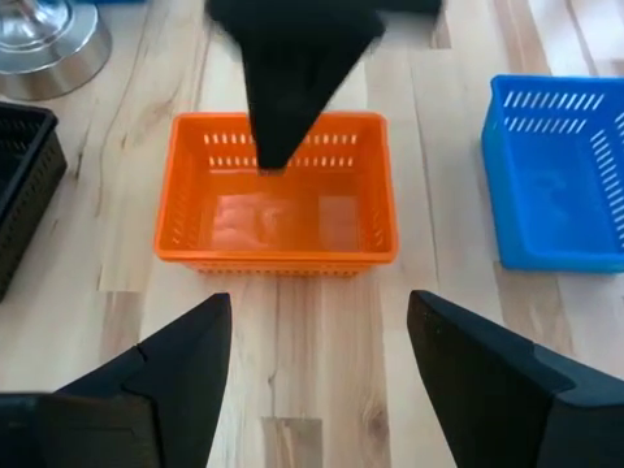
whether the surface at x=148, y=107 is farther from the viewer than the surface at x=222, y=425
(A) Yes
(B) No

A

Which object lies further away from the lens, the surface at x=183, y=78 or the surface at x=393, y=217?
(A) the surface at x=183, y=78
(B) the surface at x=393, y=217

A

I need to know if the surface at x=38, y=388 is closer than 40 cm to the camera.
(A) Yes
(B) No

A

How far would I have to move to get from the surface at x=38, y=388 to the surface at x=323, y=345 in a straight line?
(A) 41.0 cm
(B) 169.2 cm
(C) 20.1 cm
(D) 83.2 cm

C

